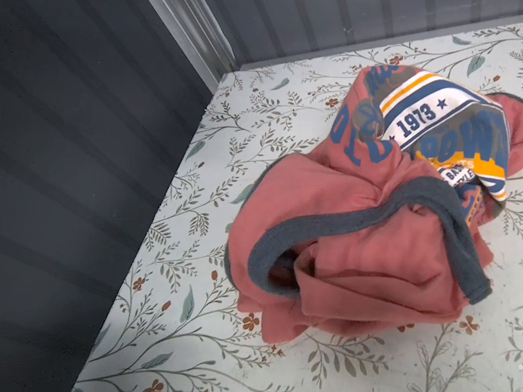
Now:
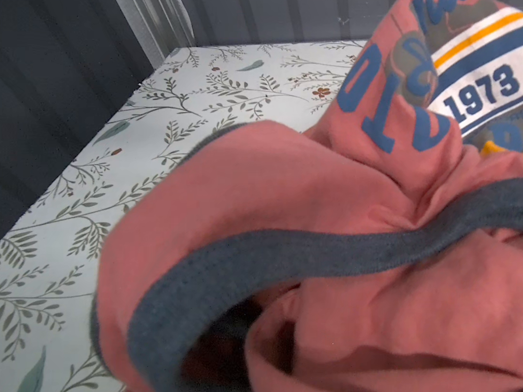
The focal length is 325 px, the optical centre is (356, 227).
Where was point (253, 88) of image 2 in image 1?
[283, 104]
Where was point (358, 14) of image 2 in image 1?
[358, 23]
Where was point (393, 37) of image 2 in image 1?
[354, 102]
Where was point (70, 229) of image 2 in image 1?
[186, 219]
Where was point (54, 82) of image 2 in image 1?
[153, 119]
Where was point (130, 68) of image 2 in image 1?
[194, 95]
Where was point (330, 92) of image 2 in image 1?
[338, 102]
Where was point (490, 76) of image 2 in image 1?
[419, 109]
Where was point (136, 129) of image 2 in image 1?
[210, 146]
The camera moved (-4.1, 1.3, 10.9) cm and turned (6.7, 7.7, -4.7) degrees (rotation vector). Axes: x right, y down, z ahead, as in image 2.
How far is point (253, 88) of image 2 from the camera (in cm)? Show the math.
Match in image 1: (283, 104)
Lens distortion: small, but non-square pixels can throw off triangulation
Estimated depth: about 29.6 cm
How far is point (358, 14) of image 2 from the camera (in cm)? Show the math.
Match in image 1: (358, 23)
Lens distortion: small, but non-square pixels can throw off triangulation
Estimated depth: about 36.4 cm
